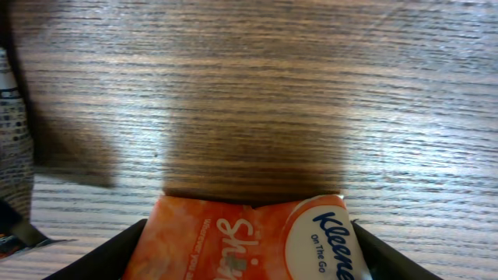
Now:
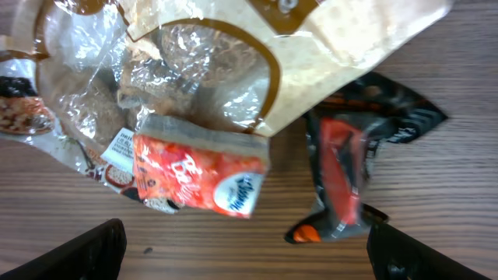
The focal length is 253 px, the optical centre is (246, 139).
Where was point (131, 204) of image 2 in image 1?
out of view
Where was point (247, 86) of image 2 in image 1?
out of view
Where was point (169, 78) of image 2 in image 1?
out of view
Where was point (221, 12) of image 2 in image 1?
out of view
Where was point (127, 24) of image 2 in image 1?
out of view
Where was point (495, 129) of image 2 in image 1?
[463, 109]
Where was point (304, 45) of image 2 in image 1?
out of view
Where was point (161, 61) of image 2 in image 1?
out of view
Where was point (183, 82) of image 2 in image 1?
out of view
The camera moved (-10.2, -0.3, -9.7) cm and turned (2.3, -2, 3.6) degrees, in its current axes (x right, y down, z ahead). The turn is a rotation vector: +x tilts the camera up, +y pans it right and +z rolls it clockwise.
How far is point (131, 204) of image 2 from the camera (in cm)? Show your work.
Match in image 1: out of view, so can't triangulate
Depth: about 22.8 cm
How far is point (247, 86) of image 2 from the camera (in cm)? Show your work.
Match in image 1: out of view, so can't triangulate
Depth: about 12.1 cm
